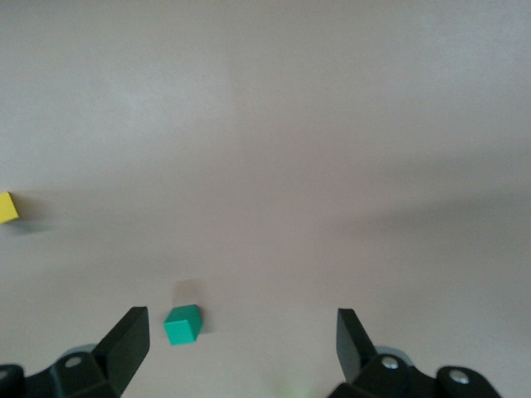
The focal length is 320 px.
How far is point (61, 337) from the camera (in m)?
0.66
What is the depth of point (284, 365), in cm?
62.9
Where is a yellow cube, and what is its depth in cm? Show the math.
Location: (6, 206)
Endpoints: (9, 193), (9, 220)
Size in pixels = 220 − 193 = 27 px
Actual size ≈ 5.0 cm
Distance = focal length × actual size ÷ size in pixels = 320 × 5.0 ÷ 27 = 59.3 cm
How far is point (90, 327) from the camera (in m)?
0.64
